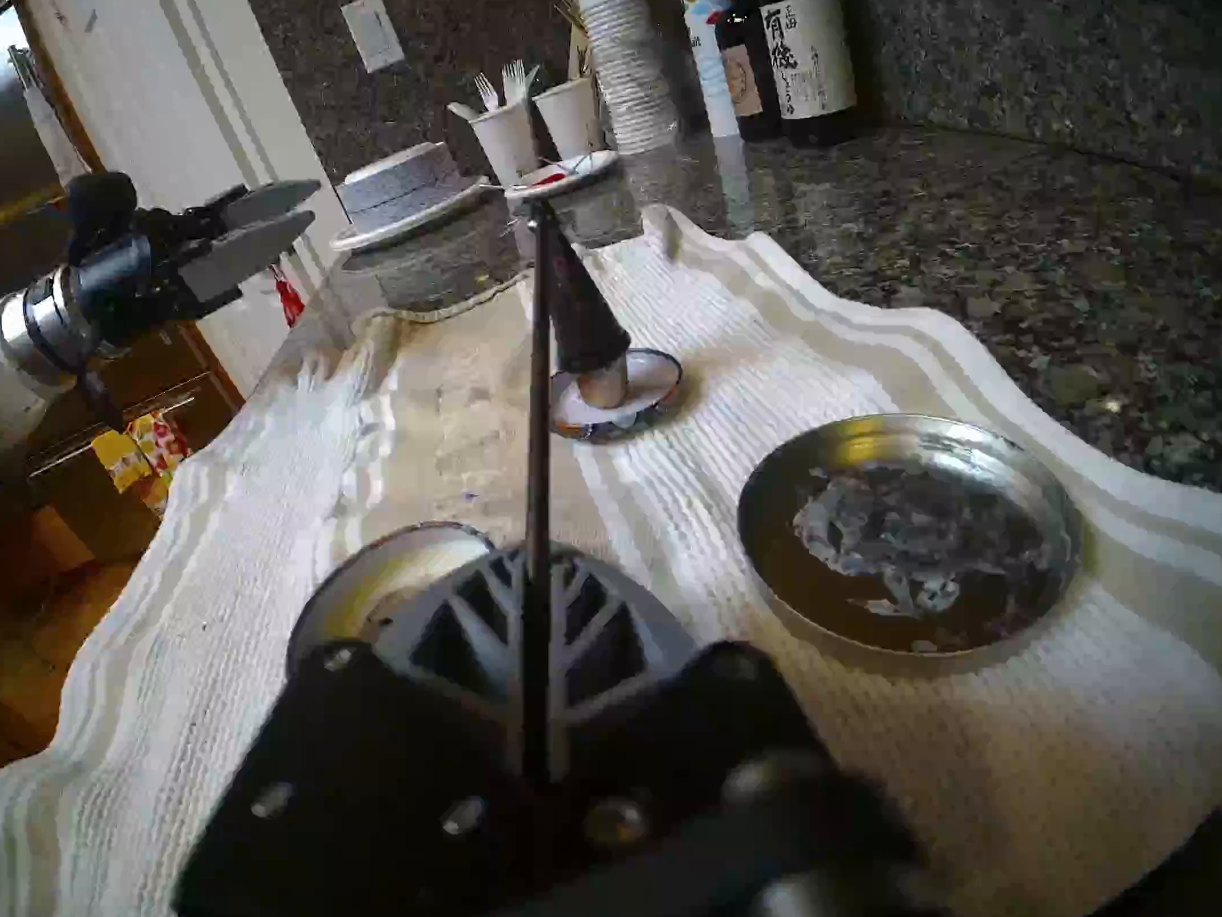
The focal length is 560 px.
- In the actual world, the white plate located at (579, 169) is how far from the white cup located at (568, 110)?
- 13.7 cm
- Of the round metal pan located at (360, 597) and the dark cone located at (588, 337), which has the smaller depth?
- the round metal pan
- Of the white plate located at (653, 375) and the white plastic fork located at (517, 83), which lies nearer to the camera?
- the white plate
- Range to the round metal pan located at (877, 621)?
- 11.6 cm
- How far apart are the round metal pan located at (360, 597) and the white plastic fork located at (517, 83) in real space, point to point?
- 91.7 cm
